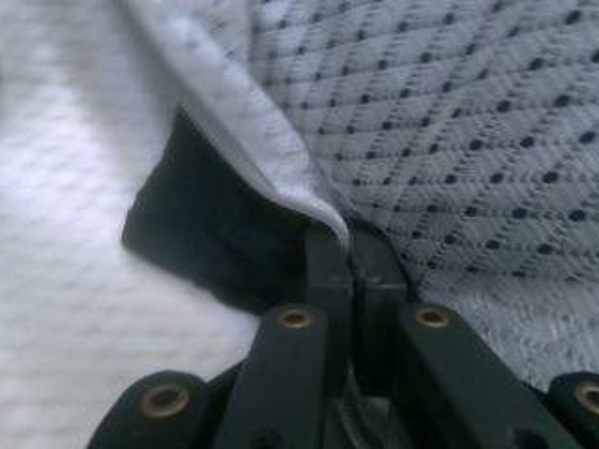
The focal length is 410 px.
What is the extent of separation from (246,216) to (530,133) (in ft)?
0.224

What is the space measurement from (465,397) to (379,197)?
0.050 meters

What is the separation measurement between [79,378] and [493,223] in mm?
103

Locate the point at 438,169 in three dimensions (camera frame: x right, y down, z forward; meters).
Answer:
(0.028, -0.011, 0.082)

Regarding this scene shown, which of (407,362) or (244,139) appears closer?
(407,362)

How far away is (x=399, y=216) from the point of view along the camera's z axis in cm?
9.1

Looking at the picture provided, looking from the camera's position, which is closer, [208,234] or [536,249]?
[536,249]

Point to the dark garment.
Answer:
(206, 225)

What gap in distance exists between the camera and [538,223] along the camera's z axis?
7.3cm

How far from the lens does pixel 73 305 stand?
10.6 cm

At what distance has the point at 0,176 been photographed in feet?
0.358

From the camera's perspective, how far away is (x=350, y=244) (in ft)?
0.319

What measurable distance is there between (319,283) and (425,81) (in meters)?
0.056

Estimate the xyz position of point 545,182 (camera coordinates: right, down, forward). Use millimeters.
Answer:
(43, -7, 71)

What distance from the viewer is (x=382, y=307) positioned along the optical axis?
8.0cm

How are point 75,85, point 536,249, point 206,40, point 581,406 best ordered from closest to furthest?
1. point 581,406
2. point 536,249
3. point 206,40
4. point 75,85

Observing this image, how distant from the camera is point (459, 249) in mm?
85

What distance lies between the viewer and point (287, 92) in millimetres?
100
